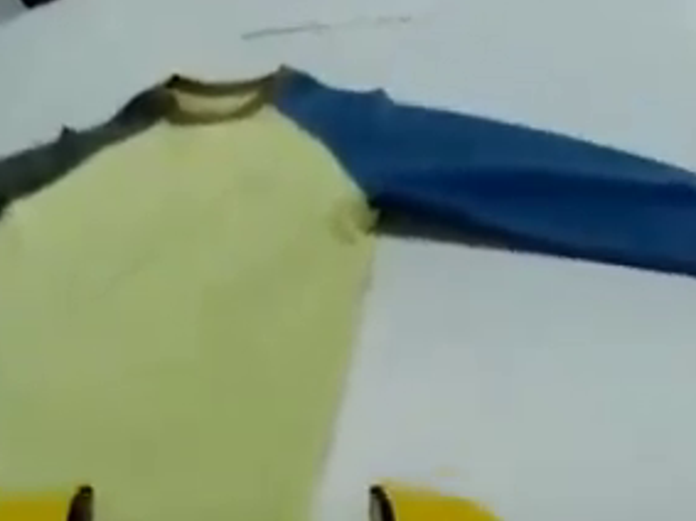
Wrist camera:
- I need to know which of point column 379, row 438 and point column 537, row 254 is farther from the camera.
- Point column 537, row 254.
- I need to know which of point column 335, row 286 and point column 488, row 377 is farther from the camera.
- Point column 335, row 286.
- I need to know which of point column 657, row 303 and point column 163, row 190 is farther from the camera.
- Point column 163, row 190.
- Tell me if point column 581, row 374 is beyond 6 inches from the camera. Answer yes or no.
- Yes.
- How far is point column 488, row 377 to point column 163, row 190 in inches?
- 11.1 inches.
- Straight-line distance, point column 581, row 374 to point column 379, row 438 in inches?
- 4.0 inches.
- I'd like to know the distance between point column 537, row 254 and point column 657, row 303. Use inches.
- 3.0 inches.
